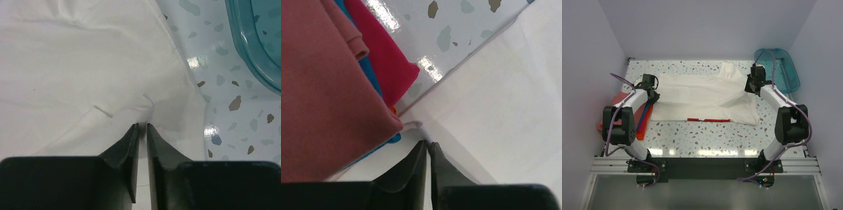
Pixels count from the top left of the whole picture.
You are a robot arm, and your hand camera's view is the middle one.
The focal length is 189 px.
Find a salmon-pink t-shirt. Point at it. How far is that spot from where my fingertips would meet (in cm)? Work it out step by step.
Where the fingertips would meet: pixel (428, 145), depth ≈ 14.8 cm
Salmon-pink t-shirt: pixel (324, 93), depth ≈ 8.0 cm
Forward = object depth − fingertip depth = 8.0 − 14.8 = -6.8 cm
Right of the fingertips ≈ -4.1 cm
Down from the fingertips ≈ -3.3 cm
Straight-line distance = √(forward² + right² + down²) = √((-6.8)² + (-4.1)² + (-3.3)²) = 8.6 cm
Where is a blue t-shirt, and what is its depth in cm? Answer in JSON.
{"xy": [375, 79], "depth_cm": 13.2}
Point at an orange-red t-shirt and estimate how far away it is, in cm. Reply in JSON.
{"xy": [385, 59], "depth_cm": 13.6}
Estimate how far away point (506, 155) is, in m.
0.228
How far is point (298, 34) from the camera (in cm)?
7.3
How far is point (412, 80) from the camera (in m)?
0.152
